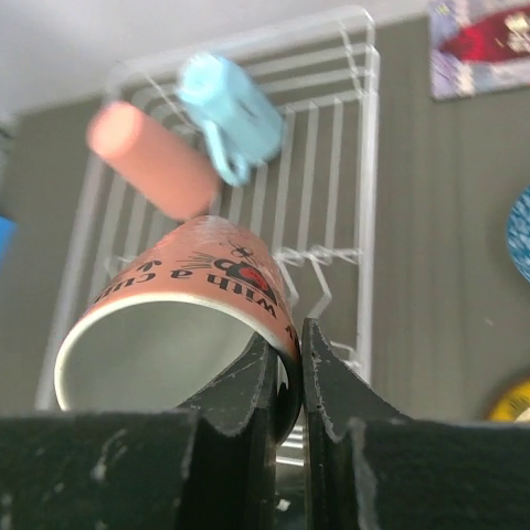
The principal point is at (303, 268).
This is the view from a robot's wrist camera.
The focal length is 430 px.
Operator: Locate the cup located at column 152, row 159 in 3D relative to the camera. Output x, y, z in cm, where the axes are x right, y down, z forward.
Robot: (-15.4, -11.1, 44.0)
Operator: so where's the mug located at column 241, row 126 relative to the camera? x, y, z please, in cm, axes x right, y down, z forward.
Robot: (-6.6, -14.9, 45.3)
